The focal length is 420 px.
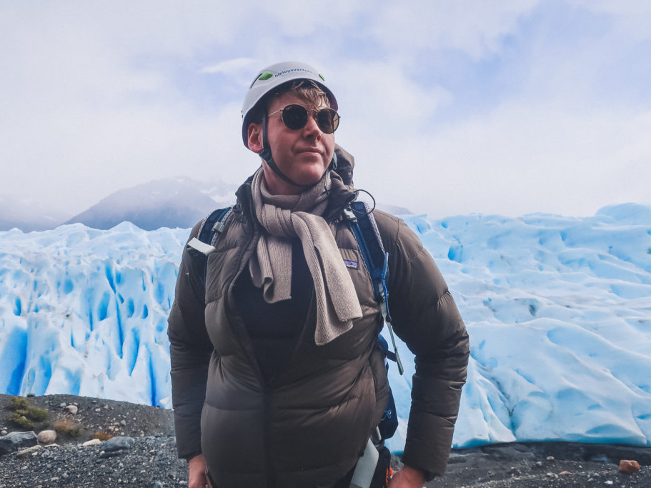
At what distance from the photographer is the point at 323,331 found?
3.50 ft

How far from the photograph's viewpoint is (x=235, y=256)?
1.24 meters

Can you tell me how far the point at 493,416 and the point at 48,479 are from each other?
19.7ft

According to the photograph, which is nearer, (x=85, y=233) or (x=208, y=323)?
(x=208, y=323)

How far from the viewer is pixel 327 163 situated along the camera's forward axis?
134 cm

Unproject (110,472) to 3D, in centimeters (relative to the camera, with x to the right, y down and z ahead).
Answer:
(-219, 233, 419)

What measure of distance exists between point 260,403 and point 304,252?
1.39ft

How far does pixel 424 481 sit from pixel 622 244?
1554 cm

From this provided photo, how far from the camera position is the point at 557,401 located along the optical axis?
646 centimetres

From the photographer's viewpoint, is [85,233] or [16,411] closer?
[16,411]

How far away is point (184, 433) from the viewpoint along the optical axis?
143 cm

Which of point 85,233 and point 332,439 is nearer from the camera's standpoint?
point 332,439

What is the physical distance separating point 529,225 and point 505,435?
33.4 ft

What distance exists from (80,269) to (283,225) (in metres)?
13.6

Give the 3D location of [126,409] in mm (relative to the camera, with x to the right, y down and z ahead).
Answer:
(-4130, 3427, 8544)

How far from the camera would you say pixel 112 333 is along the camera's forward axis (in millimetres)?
11445

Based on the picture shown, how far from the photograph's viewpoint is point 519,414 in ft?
22.0

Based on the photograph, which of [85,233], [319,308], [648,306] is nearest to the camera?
[319,308]

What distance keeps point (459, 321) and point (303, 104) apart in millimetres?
835

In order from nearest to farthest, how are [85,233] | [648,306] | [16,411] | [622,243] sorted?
[16,411], [648,306], [622,243], [85,233]

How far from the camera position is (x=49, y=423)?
766 centimetres

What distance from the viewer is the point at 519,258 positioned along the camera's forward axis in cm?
1408

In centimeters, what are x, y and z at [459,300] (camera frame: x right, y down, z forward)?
(313, 133, 993)
